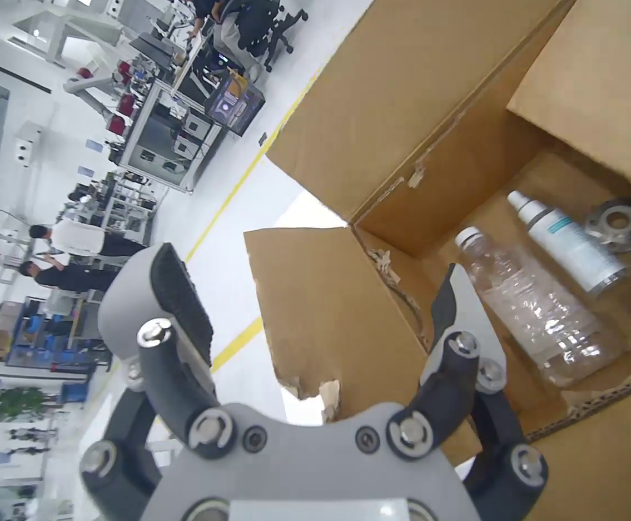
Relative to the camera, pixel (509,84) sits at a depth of twenty-four centimetres.
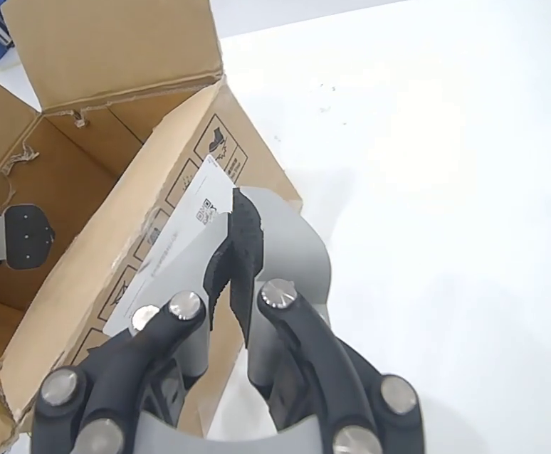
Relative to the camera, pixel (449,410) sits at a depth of twenty-two centimetres.
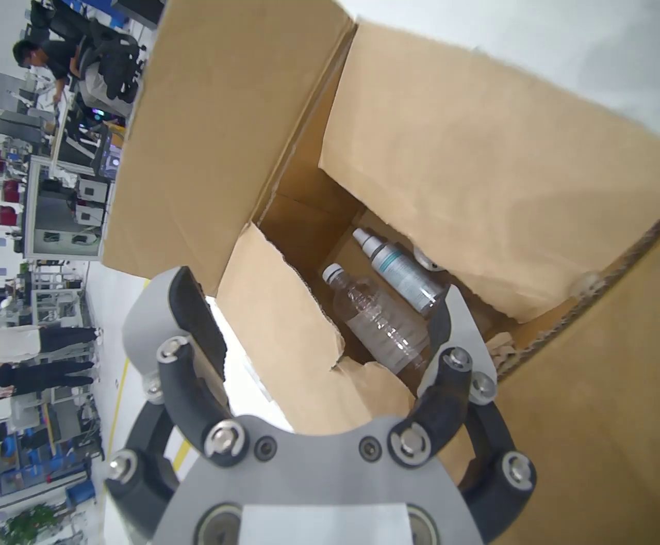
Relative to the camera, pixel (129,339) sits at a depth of eight centimetres.
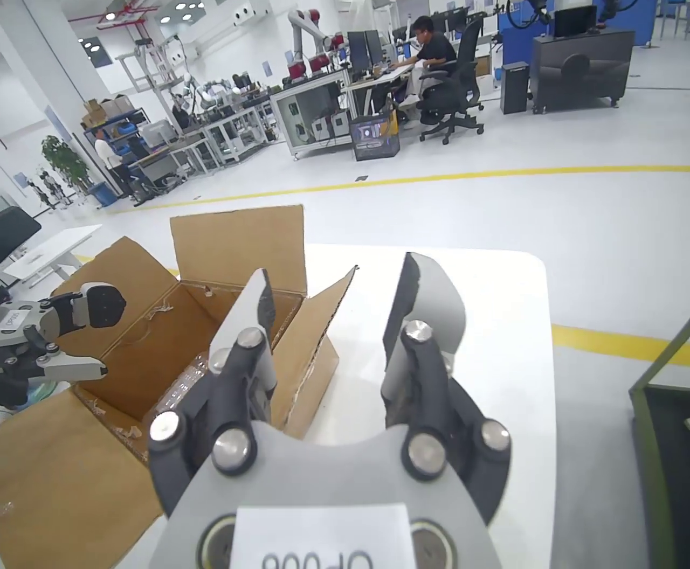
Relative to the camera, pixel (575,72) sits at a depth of two hundred nineteen centimetres.
